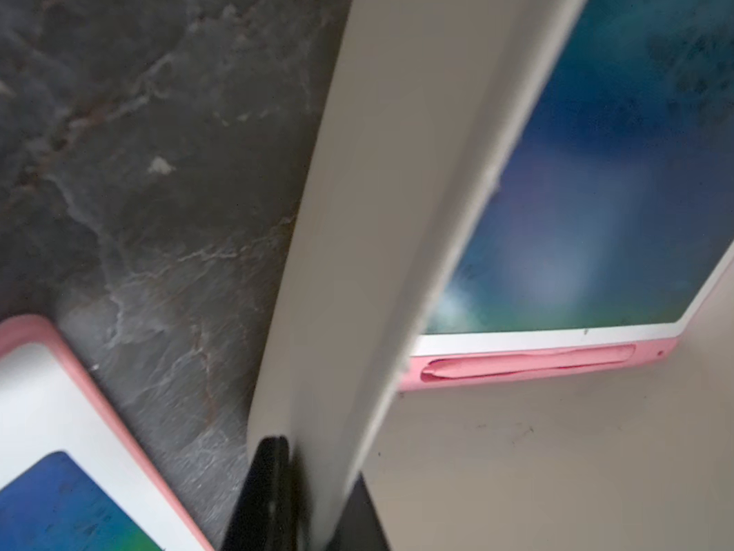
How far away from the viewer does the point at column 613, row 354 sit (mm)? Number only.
218

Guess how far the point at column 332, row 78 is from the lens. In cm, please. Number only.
10.0

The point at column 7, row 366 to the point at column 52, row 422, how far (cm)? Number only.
1.7

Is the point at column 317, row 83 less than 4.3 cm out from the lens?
no

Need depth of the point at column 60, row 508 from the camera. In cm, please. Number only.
9.2

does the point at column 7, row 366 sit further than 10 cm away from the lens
no

